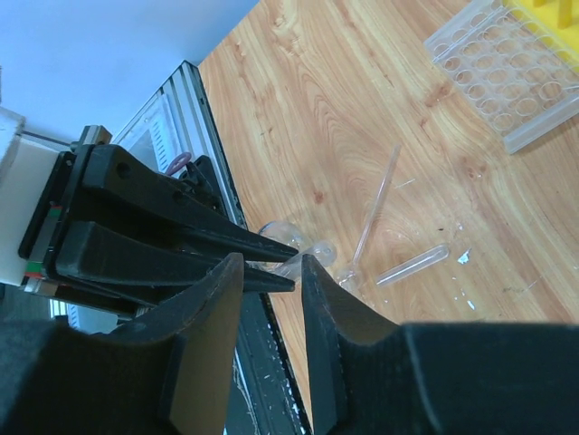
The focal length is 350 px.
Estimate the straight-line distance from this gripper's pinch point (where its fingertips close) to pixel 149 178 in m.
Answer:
0.072

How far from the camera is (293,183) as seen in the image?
17.89 inches

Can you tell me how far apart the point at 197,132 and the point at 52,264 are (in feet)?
1.566

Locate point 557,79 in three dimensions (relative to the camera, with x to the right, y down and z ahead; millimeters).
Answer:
(235, -118, 302)

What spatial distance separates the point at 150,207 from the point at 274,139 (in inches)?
13.37

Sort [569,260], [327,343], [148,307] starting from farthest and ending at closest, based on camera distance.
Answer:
[569,260] > [148,307] > [327,343]

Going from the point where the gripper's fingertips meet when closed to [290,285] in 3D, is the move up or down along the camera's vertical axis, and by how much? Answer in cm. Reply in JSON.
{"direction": "down", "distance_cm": 2.2}

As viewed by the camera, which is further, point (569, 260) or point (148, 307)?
point (569, 260)

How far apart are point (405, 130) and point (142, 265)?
31.4cm

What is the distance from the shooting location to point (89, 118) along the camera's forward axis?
673 mm

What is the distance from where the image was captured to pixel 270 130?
1.618 ft

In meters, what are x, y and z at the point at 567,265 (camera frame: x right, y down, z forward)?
(0.226, 0.041, 0.280)

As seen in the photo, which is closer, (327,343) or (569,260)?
(327,343)

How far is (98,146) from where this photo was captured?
155 millimetres

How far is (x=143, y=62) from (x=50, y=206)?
554 millimetres

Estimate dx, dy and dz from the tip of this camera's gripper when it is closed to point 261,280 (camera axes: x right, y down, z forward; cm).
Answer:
(-0.8, 1.7, 4.8)

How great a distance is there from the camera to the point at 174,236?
191mm

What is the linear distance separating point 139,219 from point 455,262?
281 mm

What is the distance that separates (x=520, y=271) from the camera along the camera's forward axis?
0.297 meters

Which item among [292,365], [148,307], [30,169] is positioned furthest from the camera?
[292,365]

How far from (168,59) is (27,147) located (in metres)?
0.552

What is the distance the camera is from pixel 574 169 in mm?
287

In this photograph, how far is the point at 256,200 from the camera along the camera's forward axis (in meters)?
0.487

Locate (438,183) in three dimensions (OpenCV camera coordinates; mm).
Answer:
(151, -31, 349)

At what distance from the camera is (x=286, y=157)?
469 mm

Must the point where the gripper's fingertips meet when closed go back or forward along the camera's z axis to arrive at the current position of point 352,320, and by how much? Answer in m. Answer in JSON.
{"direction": "back", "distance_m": 0.070}
